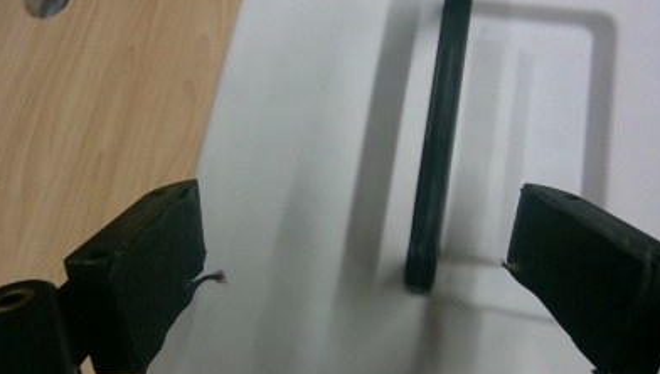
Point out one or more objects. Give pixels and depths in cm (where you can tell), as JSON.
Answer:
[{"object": "handle", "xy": [436, 145]}, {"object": "lid", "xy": [303, 155], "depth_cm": 13.5}]

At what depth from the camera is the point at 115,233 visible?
0.069 m

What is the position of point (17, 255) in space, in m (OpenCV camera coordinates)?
(-0.255, 0.056, 0.291)

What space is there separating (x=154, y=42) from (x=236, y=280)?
27.9cm

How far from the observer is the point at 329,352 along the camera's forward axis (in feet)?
0.392

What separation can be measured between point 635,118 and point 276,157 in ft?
0.418

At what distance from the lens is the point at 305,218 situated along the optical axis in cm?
12.9

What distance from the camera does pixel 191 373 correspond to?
0.404 feet

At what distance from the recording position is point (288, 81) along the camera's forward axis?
141 millimetres

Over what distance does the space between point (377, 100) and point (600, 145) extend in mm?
79

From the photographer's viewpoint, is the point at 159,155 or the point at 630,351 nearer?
the point at 630,351

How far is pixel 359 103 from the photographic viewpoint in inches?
5.41

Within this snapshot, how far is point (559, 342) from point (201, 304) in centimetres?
11.8

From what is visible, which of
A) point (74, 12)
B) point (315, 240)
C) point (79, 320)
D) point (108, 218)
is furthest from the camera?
point (74, 12)

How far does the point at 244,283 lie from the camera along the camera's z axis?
12.6 centimetres

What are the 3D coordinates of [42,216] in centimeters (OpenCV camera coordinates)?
(-23.8, 2.4, 29.6)

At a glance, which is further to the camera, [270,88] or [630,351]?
[270,88]

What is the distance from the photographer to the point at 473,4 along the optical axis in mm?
144
